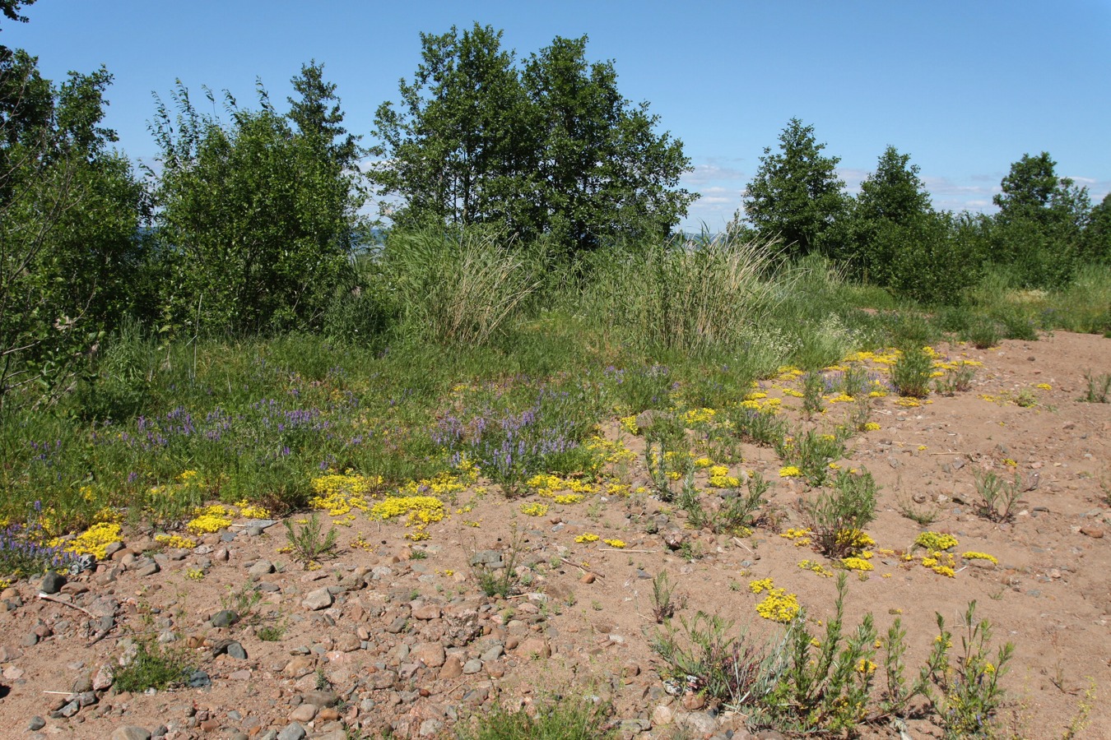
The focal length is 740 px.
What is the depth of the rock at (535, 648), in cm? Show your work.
Edge pixels: (514, 651), (551, 647)
True size ~ 15.4 cm
Size in the image = sqrt((551 - 514)**2 + (651 - 647)**2) = 37 px
Distance = focal length * true size / size in the image = 740 * 15.4 / 37 = 308.0 cm
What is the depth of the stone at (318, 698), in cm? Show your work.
Edge pixels: (302, 697), (338, 701)
True size ~ 13.7 cm
Size in the image = sqrt((338 - 302)**2 + (701 - 697)**2) = 36 px
Distance = focal length * true size / size in the image = 740 * 13.7 / 36 = 281.6 cm
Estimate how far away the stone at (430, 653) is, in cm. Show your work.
Edge pixels: (409, 654), (446, 654)
True size ~ 15.3 cm
Size in the image = 446 - 409 = 37 px
Distance = focal length * true size / size in the image = 740 * 15.3 / 37 = 306.0 cm
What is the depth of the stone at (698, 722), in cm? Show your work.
Edge pixels: (678, 713), (713, 732)
True size ~ 14.8 cm
Size in the image = sqrt((713 - 678)**2 + (732 - 713)**2) = 40 px
Distance = focal length * true size / size in the image = 740 * 14.8 / 40 = 273.8 cm
